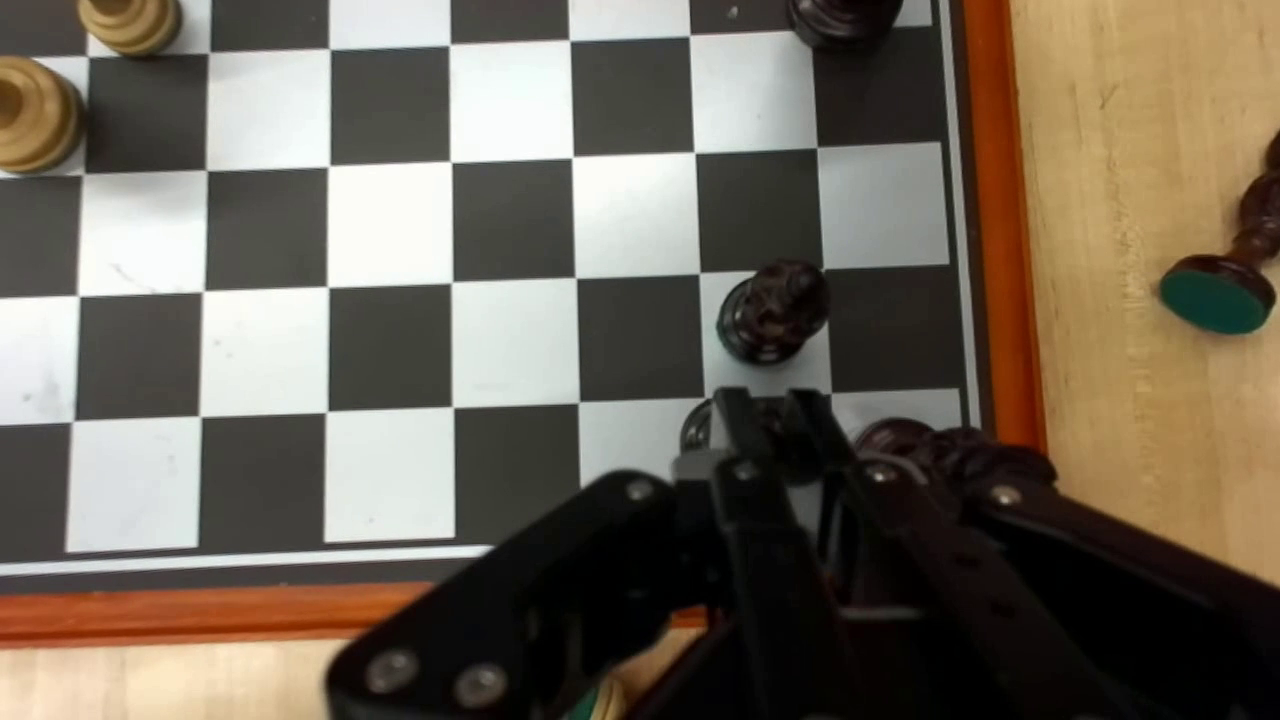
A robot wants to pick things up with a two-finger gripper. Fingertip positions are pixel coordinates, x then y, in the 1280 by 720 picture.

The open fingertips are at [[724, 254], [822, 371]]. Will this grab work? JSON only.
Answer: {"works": true}

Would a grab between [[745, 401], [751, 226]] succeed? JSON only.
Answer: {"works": true}

